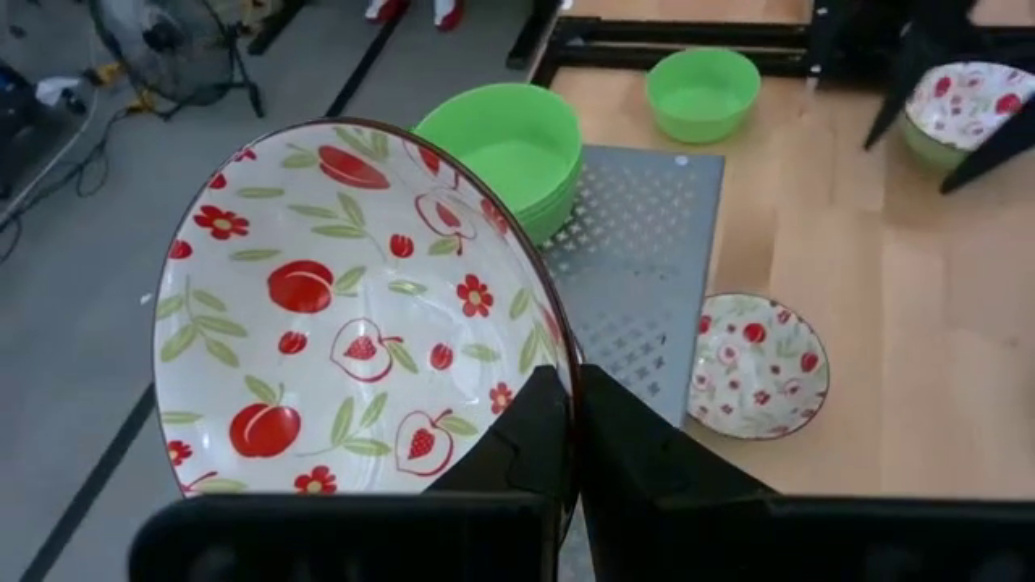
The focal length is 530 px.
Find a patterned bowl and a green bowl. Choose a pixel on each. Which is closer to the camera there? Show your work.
Patterned bowl: at (760, 382), depth ≈ 43.5 cm
Green bowl: at (705, 80), depth ≈ 61.6 cm
Depths: 43.5 < 61.6
Answer: patterned bowl
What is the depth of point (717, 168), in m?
0.374
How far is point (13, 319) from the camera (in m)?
1.837
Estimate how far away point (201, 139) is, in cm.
217.9
